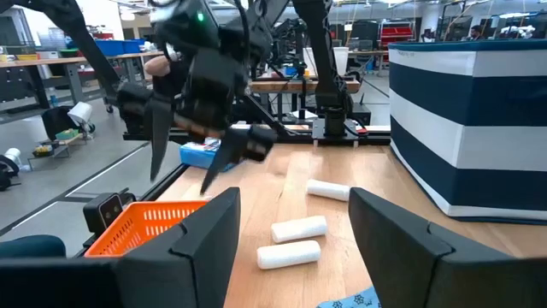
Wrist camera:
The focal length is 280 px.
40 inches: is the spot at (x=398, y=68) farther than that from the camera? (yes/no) No
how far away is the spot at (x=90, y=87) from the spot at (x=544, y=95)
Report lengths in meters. 4.597 meters
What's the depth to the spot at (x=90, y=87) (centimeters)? 382.7 centimeters
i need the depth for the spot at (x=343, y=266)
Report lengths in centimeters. 34.2 centimeters
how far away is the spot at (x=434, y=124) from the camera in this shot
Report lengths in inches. 17.0 inches
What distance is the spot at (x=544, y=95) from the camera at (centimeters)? 33.1 centimeters
